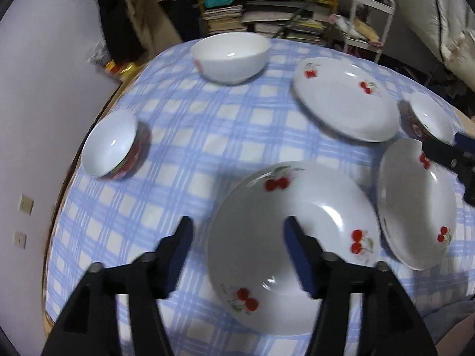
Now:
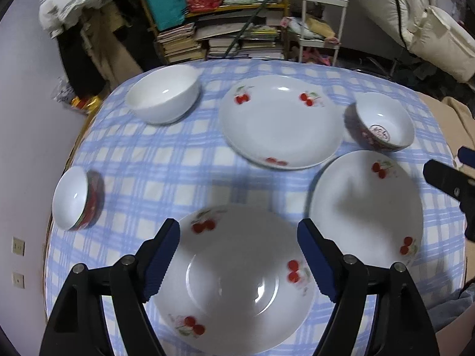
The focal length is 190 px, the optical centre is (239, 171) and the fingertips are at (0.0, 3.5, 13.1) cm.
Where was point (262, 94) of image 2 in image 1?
[328, 73]
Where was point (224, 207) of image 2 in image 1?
[303, 165]
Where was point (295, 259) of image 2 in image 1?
[360, 229]
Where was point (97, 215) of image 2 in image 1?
[137, 166]
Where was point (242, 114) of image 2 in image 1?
[311, 86]
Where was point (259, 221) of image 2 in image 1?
[335, 184]
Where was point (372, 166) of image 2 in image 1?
[419, 156]
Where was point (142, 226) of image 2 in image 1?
[197, 181]
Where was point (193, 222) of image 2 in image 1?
[267, 177]
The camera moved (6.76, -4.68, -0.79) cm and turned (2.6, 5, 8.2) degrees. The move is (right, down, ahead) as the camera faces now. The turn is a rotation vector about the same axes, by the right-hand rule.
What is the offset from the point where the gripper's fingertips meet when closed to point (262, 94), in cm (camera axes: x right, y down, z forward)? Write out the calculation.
Same point in image 1: (328, 73)
Lens distortion: too large to triangulate
Estimated depth ≈ 30.9 cm
Right of the camera ≈ 4.0 cm
Down from the camera ≈ -13.5 cm
From the fingertips = (right, down, depth) − fingertips = (4.0, -13.5, 30.9) − (0.0, 3.5, 13.1) = (4.0, -17.0, 17.8) cm
Between the fingers? no
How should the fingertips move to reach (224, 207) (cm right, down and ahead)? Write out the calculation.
Same point in image 1: (303, 165)
Lens distortion: small
Without the rotation = (303, 165) rotated by (-2.6, -5, -8.2) degrees = (284, 166)
Parallax in x = 284 − 224 = 60 px
Pixels from centre = 284 − 239 = 45 px
Depth = (focal length × move right − pixels from centre × move ahead) / parallax = (190 × 6.76 − 45 × (-0.79)) / 60 = (1284.4 − (-35.55)) / 60 = 1319.95 / 60 = 22.0 cm
Right of the camera = (x − centre x) × depth / focal length = (224 − 239) × 22.0 / 190 = -1.7 cm
Down from the camera = (y − centre y) × depth / focal length = (207 − 171) × 22.0 / 190 = 4.2 cm
From the fingertips = (right, down, depth) − fingertips = (-1.7, 4.2, 22.0) − (0.0, 3.5, 13.1) = (-1.7, 0.7, 8.9) cm
Between the fingers? no
